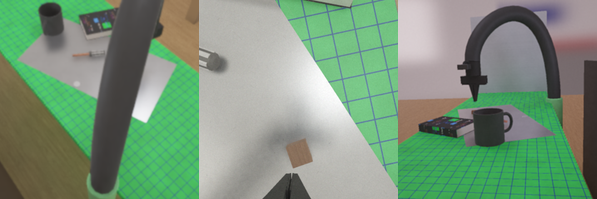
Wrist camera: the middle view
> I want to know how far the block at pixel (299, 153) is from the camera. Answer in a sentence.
It's 18.8 centimeters away.
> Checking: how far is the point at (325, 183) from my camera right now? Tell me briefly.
About 20.2 centimeters.
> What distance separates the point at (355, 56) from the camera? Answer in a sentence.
The camera is 20.5 centimeters from the point at (355, 56).
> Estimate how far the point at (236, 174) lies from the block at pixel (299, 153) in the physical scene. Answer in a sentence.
My estimate is 7.8 centimeters.
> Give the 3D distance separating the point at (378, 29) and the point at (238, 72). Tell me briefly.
About 16.8 centimeters.
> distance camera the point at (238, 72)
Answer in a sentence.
Its depth is about 20.7 centimeters.
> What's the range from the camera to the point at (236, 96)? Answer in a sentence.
Its depth is about 20.6 centimeters.
